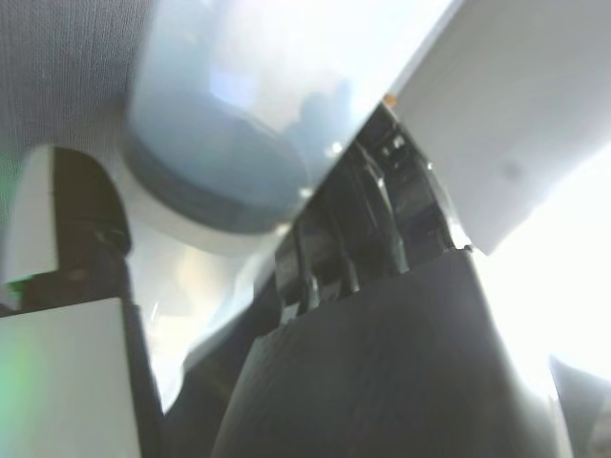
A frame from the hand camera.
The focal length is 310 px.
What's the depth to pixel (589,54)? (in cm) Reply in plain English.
Somewhere near 39.1cm.
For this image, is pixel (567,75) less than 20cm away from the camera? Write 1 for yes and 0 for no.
0
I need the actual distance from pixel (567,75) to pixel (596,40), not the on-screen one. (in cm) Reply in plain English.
4.7cm or so.
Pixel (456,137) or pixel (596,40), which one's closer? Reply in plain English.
Pixel (596,40).
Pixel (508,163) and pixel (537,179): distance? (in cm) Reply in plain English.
I'd say 5.5cm.
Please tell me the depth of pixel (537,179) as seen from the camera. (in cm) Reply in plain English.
About 49.9cm from the camera.
